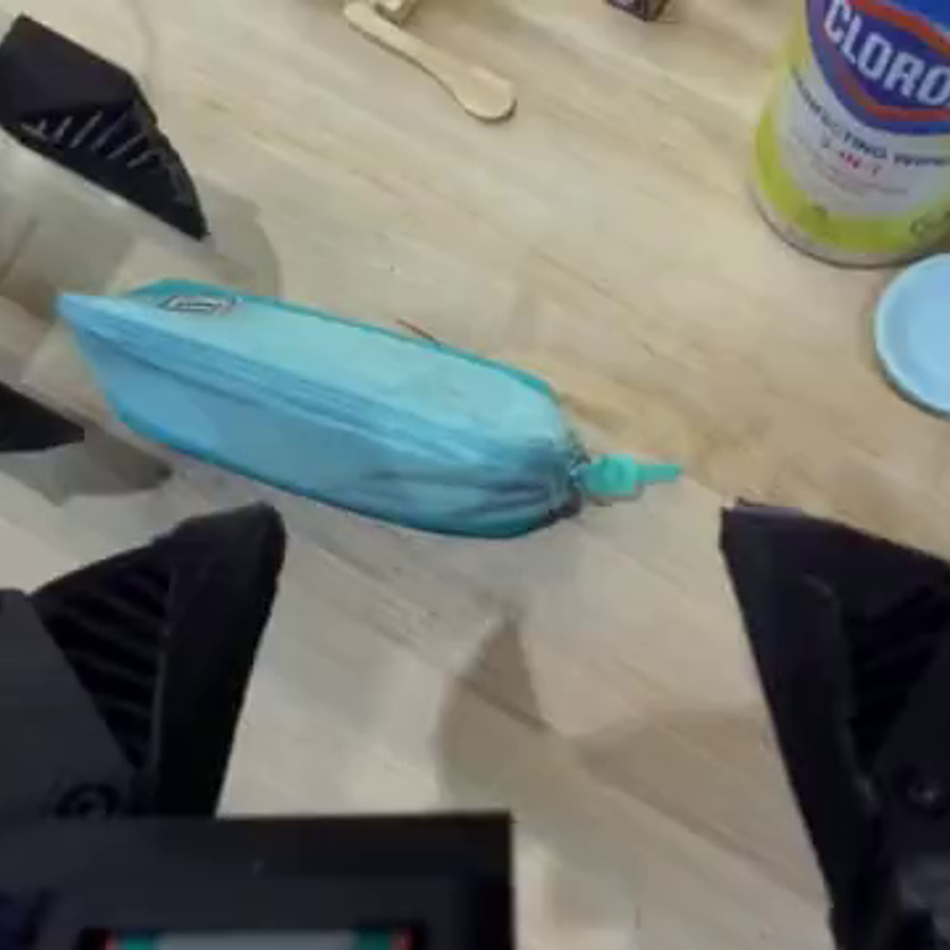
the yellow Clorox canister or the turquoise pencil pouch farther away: turquoise pencil pouch
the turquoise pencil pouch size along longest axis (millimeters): 255
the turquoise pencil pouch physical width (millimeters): 77
